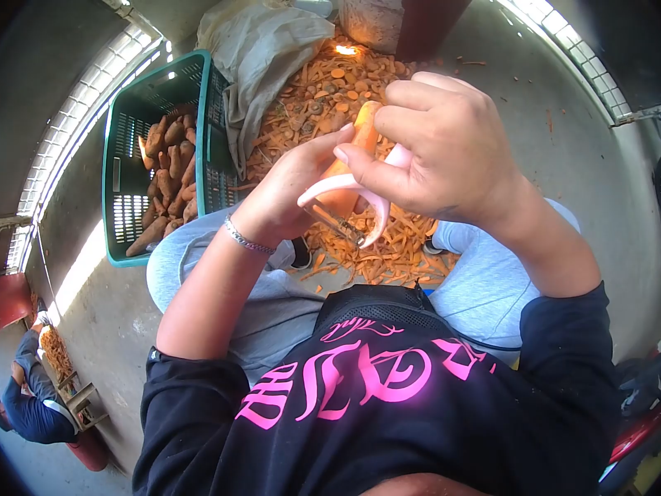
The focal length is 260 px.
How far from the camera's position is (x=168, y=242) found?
0.31m

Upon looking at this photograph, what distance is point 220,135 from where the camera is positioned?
0.53 meters

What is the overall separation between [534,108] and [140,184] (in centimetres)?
141.2

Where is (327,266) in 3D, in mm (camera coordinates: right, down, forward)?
(-9, 55, 746)

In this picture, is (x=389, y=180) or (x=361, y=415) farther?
(x=361, y=415)

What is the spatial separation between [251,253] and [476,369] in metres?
0.23

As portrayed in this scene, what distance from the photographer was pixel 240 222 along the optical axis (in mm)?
198

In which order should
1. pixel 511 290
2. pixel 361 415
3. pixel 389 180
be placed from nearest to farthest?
pixel 389 180
pixel 361 415
pixel 511 290

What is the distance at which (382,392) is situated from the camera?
18.6 centimetres

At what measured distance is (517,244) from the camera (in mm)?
163

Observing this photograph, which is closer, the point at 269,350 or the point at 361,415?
the point at 361,415

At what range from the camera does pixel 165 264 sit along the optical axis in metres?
0.29

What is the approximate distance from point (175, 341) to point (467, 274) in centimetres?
42.1

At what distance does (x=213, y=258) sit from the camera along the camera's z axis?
210 millimetres

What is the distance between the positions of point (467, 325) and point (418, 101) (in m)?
0.34

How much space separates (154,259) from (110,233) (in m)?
0.37

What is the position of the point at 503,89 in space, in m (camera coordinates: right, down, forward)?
(0.623, -0.580, 0.629)

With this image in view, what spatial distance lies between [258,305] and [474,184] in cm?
31.8

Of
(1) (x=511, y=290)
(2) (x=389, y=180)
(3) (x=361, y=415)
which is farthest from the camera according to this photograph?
(1) (x=511, y=290)

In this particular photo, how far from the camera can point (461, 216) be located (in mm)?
147

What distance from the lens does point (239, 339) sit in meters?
0.32

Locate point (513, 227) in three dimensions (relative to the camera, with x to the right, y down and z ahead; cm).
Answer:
(13.4, -1.6, 15.1)
